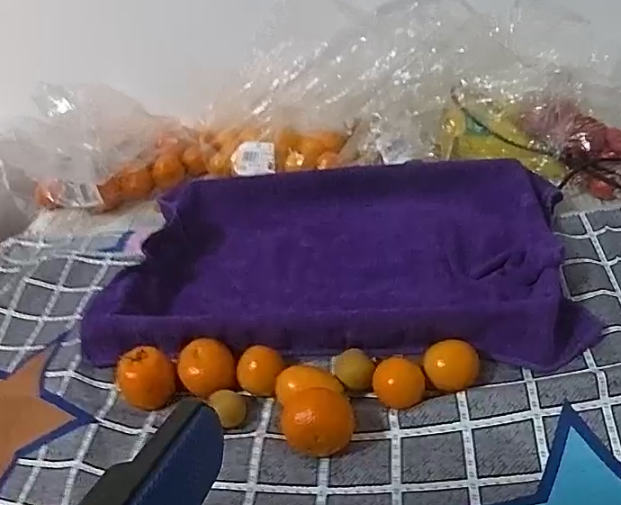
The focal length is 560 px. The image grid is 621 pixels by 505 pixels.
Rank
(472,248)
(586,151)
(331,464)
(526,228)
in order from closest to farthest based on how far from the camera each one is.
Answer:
(331,464)
(526,228)
(472,248)
(586,151)

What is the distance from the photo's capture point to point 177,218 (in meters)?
0.49

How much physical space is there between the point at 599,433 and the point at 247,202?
1.265 feet

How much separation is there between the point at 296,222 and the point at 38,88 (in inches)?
12.83

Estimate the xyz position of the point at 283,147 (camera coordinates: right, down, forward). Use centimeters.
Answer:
(-3.1, -11.1, 58.8)

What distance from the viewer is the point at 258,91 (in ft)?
1.96

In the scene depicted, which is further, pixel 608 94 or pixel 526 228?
pixel 608 94

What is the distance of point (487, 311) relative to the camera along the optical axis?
338 millimetres

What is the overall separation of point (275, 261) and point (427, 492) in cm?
25.2

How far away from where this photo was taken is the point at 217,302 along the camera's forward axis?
0.45 meters

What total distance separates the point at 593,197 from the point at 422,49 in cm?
23.1

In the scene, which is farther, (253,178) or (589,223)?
(253,178)

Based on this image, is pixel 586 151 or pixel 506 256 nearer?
pixel 506 256

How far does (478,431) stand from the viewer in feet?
0.99

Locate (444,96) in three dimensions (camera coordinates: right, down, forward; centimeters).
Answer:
(13.0, -15.7, 53.0)

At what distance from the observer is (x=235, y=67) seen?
2.113ft

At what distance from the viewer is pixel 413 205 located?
0.51 metres

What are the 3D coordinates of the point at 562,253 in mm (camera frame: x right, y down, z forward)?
(172, 1, 354)

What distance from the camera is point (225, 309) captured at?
441 mm

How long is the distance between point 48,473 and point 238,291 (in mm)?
215

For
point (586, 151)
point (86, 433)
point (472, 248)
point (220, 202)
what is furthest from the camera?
point (220, 202)

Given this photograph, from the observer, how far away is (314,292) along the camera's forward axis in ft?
1.43

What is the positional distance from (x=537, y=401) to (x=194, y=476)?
0.25 m
